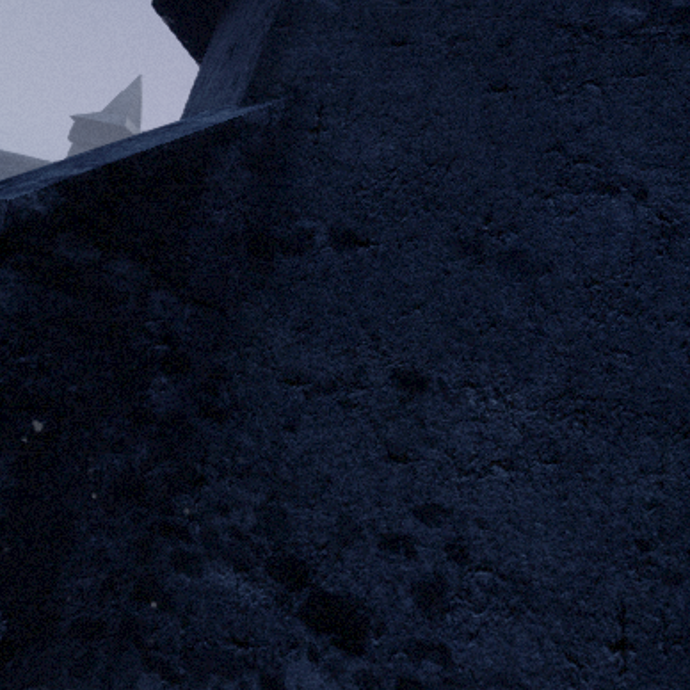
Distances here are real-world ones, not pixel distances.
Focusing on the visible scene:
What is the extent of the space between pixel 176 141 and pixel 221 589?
193 centimetres

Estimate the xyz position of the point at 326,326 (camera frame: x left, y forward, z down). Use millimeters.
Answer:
(89, 2648, -99)

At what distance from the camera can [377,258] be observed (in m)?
2.64

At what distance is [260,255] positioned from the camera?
9.02 ft

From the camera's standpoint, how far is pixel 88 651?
8.39 ft

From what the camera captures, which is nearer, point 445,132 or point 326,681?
point 326,681

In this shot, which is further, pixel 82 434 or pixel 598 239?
pixel 598 239

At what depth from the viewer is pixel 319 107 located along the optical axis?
279cm

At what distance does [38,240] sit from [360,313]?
4.43 ft

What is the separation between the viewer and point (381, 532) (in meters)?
2.50

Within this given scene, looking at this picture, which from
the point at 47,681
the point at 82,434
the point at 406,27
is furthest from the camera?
the point at 406,27

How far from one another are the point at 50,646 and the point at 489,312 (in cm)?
224

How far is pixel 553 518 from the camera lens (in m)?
2.39

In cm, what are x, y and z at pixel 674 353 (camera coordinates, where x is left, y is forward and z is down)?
(-134, 237, 2)

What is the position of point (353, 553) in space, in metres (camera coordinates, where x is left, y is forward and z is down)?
(-0.03, 2.52, 0.85)

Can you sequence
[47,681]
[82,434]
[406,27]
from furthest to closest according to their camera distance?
1. [406,27]
2. [47,681]
3. [82,434]

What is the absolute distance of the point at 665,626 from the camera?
2.28 metres

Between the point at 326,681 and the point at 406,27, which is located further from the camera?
the point at 406,27

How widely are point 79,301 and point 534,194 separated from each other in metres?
1.99

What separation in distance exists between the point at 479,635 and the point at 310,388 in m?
1.17

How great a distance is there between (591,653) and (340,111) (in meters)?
2.54

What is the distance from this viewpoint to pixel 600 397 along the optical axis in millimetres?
2402

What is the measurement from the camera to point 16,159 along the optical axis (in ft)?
78.2
